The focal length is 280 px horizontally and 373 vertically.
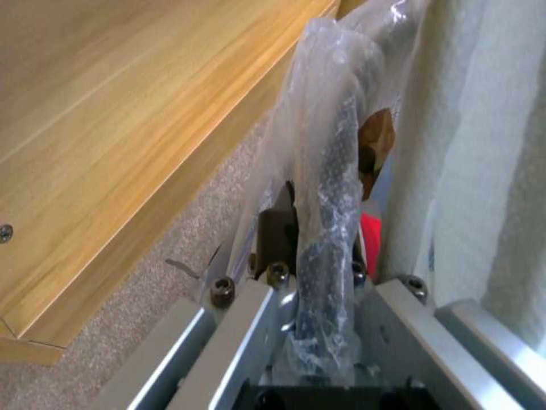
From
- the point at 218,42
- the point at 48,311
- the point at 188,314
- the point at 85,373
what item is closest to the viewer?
the point at 188,314

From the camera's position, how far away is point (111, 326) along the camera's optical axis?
33.5cm

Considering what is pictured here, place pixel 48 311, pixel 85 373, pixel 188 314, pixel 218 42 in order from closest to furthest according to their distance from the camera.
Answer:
pixel 188 314
pixel 48 311
pixel 85 373
pixel 218 42

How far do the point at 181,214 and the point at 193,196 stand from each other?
0.025 meters

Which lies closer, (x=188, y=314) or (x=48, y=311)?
(x=188, y=314)

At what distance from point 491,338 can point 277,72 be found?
1.300 feet

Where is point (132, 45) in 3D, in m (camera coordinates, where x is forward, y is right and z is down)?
(0.355, -0.180, -0.156)

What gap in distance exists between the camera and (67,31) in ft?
1.119

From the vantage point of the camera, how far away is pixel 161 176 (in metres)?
0.309

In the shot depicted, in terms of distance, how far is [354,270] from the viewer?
10.6 centimetres

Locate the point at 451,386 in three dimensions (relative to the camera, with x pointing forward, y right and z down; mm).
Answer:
(63, 42, 31)

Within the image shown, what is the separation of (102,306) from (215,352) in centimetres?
33.5

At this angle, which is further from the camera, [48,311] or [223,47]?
[223,47]

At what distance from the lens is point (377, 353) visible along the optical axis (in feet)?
0.294

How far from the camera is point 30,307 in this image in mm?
243

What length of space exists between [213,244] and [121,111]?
169 mm

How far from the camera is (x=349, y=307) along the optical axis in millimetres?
100

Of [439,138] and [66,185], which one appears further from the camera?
[66,185]

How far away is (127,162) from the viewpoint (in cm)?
30.5

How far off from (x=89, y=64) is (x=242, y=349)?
37.2 centimetres

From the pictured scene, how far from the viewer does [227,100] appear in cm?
36.1

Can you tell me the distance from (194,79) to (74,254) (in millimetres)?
205

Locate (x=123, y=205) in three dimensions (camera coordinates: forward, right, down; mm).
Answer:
(289, -156, -1)
